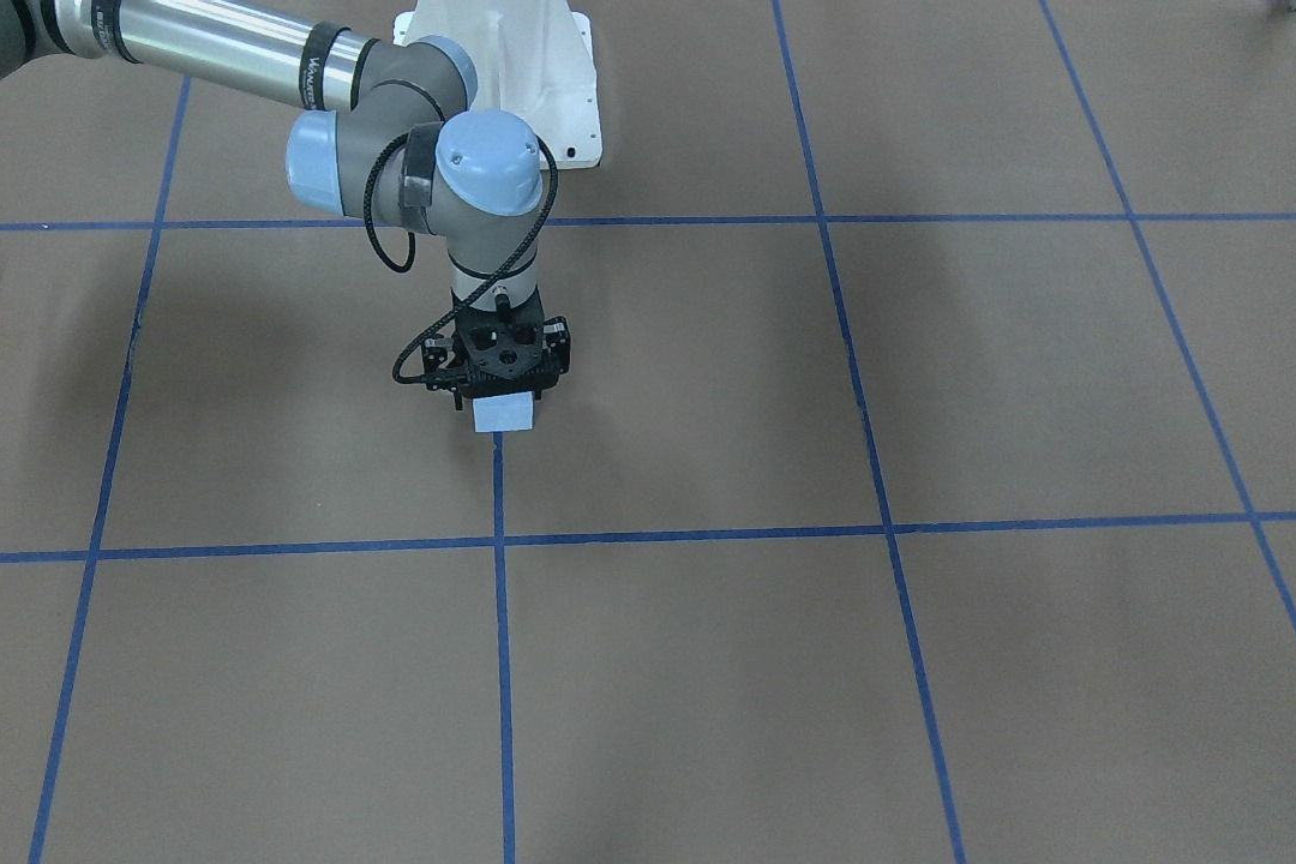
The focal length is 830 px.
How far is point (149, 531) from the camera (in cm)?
81.6
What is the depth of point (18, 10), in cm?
69.6
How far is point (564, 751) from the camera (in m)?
0.754
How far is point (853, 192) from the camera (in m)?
1.042
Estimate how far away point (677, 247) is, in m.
0.997
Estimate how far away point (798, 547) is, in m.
0.846
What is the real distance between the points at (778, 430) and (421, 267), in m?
0.447
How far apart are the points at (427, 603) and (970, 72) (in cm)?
101.3
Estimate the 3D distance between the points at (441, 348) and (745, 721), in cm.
45.2
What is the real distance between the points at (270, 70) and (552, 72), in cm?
44.6
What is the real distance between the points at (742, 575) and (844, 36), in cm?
79.7
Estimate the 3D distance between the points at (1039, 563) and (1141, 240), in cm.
47.3
